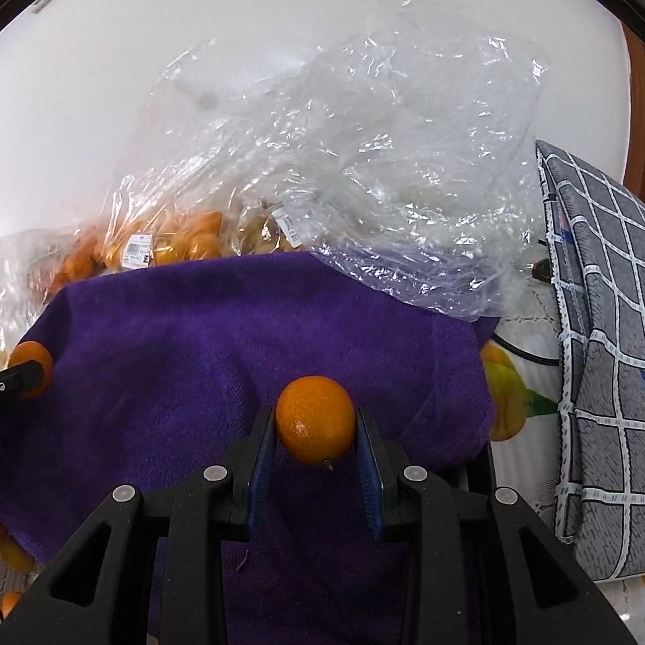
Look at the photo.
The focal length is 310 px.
Which way must the camera pan, left or right, for the purple towel at 169,359 to arrive at the middle of the frame?
Answer:
left
Pushing it away from the image centre, which direction does the purple towel at 169,359 go: left or right?
Answer:
left
